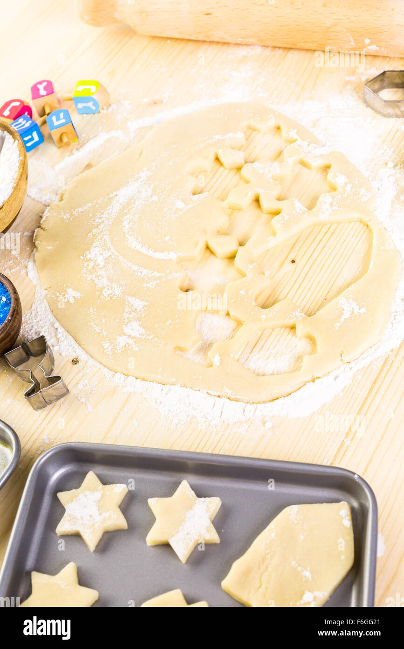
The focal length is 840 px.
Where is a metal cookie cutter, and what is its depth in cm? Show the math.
Location: (35, 361)
Endpoints: (23, 342), (52, 403)
Size in the image = √((52 − 23)² + (403 − 342)²) = 68 px
Real size ≈ 5.1 cm
Depth = focal length × real size / size in the image = 840 × 5.1 / 68 = 63.0 cm
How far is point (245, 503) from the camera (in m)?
0.582
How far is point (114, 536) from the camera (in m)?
0.580
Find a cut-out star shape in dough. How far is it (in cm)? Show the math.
Location: (184, 521)
Endpoints: (146, 538), (221, 504)
Size in the image = √((221 − 146)² + (538 − 504)²) = 82 px
Real size ≈ 5.6 cm
Depth = focal length × real size / size in the image = 840 × 5.6 / 82 = 57.4 cm
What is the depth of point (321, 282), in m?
0.685
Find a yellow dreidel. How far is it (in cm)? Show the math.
Location: (89, 96)
Endpoints: (63, 98), (109, 95)
Size in the image = √((109 − 63)² + (98 − 95)²) = 46 px
Real size ≈ 4.4 cm
Depth = focal length × real size / size in the image = 840 × 4.4 / 46 = 80.3 cm
